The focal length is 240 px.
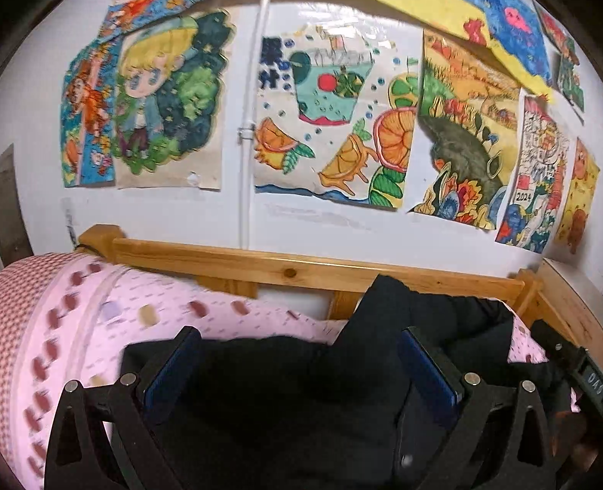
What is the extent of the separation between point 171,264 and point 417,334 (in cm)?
41.9

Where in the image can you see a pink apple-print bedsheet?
[73,332]

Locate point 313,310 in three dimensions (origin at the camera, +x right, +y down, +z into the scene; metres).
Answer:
(0.024, 0.129, 0.456)

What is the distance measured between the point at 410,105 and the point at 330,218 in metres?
0.248

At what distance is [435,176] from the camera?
36.8cm

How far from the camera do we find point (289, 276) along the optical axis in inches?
15.49

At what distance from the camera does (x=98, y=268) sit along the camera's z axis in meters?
0.174

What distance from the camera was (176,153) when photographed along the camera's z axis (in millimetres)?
358

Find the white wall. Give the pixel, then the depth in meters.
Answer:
(150, 213), 0.412 meters

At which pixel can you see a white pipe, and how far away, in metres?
[248,121], 0.337 metres

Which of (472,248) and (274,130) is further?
(472,248)

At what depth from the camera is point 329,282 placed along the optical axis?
0.395 metres

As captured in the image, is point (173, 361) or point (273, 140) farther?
point (273, 140)

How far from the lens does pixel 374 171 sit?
371 mm

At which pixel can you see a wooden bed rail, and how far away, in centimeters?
(304, 267), 38.8 centimeters

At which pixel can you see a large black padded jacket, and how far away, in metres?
[296, 393], 0.153 metres

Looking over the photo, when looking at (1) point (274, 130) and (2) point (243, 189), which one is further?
(2) point (243, 189)

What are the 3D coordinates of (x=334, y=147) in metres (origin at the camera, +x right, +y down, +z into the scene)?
(0.053, -0.156, 0.356)

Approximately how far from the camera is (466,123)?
1.015ft

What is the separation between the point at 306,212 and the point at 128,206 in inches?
14.85

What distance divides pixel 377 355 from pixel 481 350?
0.130 metres

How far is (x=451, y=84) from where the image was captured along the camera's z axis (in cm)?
28.0
